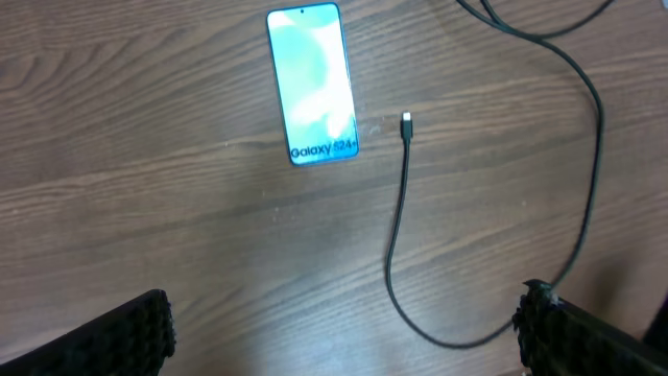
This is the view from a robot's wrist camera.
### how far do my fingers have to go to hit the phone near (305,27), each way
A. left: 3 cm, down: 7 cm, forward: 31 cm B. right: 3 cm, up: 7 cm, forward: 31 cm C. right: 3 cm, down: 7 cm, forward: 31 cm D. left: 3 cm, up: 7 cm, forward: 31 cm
D

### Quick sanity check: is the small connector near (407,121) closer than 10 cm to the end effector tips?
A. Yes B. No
B

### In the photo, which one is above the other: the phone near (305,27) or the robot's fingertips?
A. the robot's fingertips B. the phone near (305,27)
B

